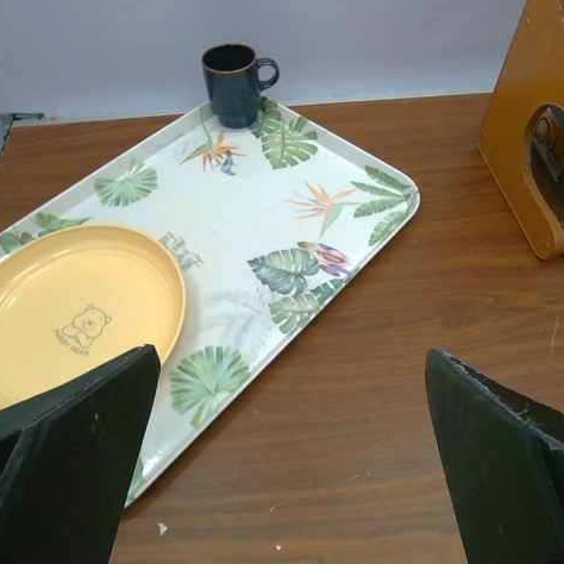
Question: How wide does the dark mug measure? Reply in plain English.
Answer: Around 0.072 meters across.

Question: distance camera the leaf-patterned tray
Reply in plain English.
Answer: 0.519 meters.

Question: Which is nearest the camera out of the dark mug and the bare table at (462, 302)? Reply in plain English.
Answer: Looks like the bare table.

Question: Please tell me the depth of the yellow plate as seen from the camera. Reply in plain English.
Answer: It's roughly 0.426 meters from the lens.

